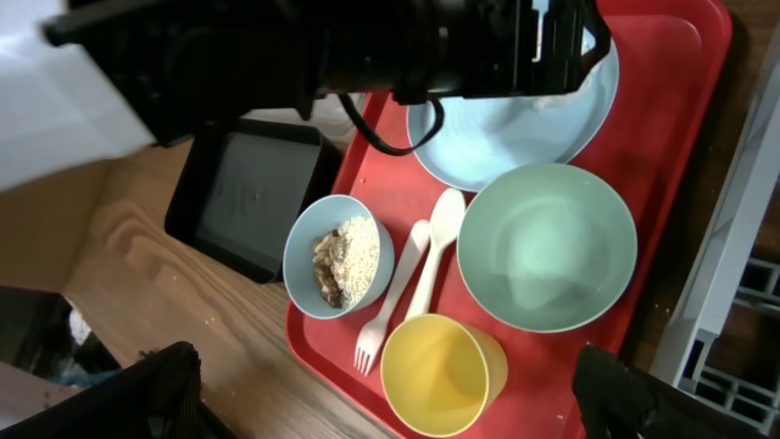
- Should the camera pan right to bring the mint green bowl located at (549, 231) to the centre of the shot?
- yes
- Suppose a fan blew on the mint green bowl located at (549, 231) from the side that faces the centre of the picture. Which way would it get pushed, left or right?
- right
